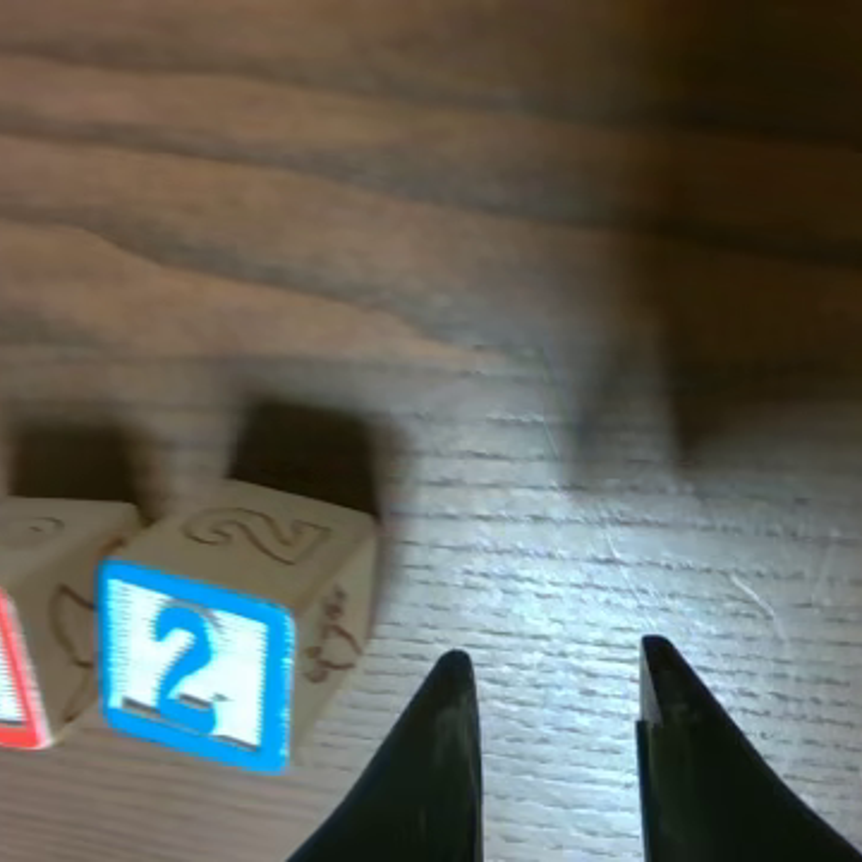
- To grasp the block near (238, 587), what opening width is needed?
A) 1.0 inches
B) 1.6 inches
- B
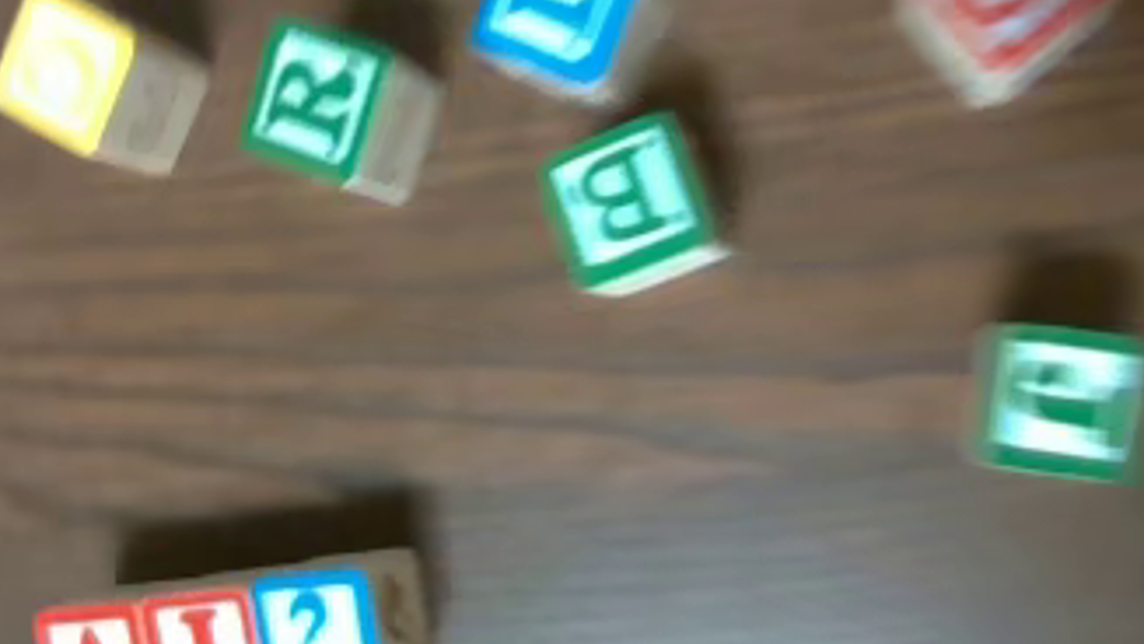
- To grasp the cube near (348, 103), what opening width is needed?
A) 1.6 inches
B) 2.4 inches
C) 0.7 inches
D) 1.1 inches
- A
